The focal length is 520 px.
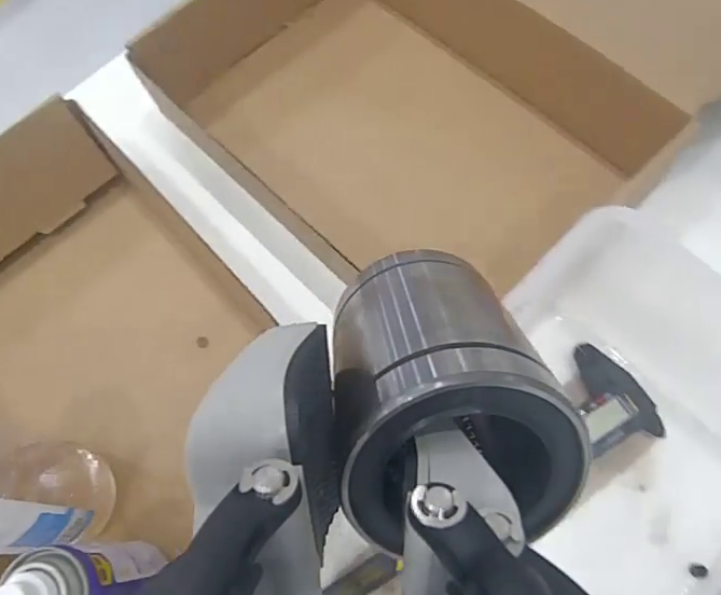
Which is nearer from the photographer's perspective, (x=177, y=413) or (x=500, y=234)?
(x=177, y=413)

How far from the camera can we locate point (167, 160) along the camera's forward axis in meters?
0.41

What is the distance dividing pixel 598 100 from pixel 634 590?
311 millimetres

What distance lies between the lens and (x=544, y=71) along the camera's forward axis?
0.38 meters

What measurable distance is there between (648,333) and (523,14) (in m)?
0.23

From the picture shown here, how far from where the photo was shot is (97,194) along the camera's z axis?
1.322 feet

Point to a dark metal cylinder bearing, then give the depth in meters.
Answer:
[448,379], 0.106 meters

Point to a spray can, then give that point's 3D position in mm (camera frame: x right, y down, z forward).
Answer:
(52, 585), at (-131, 121, 198)

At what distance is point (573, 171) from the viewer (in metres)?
0.39

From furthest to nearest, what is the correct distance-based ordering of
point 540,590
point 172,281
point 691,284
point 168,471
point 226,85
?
1. point 226,85
2. point 172,281
3. point 168,471
4. point 691,284
5. point 540,590

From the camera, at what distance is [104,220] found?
0.39 meters

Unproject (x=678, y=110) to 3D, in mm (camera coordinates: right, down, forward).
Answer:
(193, -113, 324)

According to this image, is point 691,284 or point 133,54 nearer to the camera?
point 691,284

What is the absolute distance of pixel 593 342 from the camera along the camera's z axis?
0.33m

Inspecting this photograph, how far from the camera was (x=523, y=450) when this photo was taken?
123mm

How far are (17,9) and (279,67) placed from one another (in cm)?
185.9

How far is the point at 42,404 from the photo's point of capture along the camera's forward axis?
33.5 centimetres

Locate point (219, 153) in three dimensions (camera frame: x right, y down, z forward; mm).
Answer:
(-92, -93, 348)

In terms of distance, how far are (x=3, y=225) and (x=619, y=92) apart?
0.43 meters
